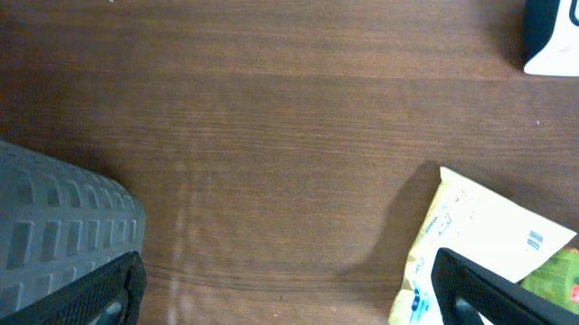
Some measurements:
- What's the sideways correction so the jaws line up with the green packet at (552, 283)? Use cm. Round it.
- 26 centimeters to the right
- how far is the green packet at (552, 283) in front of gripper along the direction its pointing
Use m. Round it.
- 0.14 meters
